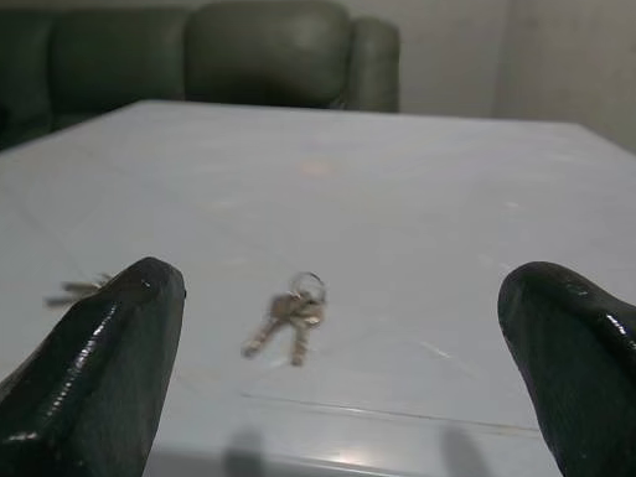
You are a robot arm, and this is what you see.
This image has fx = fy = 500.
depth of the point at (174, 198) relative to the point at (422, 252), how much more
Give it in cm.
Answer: 10.3 centimetres
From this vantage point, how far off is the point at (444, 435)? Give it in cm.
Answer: 19.6 centimetres
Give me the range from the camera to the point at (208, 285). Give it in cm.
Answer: 30.9 centimetres
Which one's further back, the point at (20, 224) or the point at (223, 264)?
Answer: The point at (20, 224)
